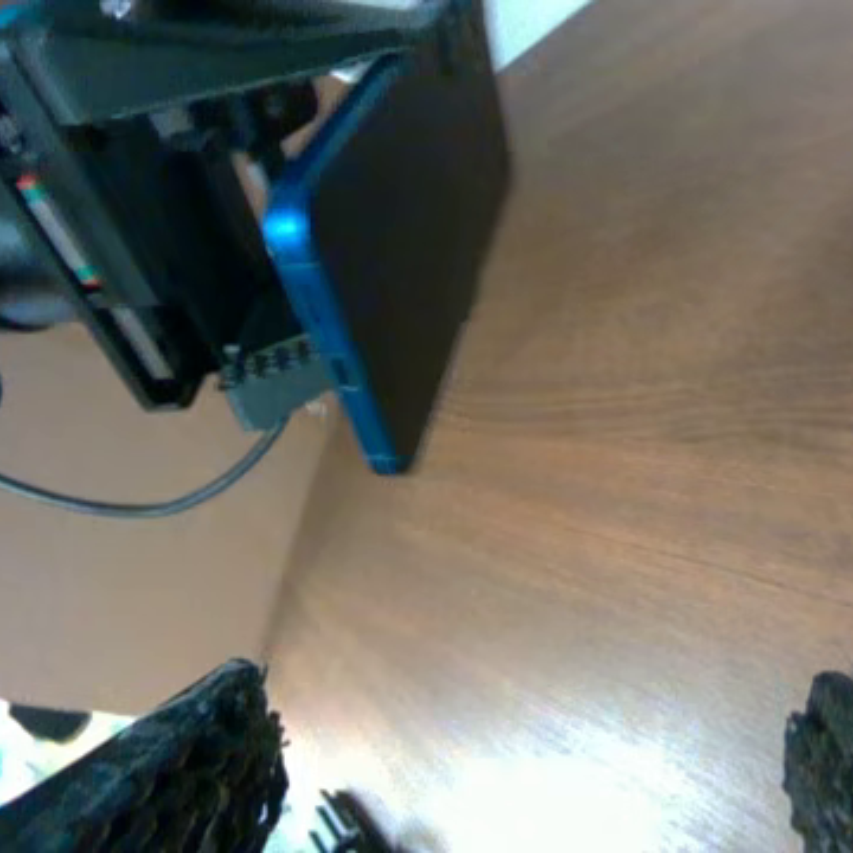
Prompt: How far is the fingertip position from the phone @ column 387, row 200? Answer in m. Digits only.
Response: 0.117

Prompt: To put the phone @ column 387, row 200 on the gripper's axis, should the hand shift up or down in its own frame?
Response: up

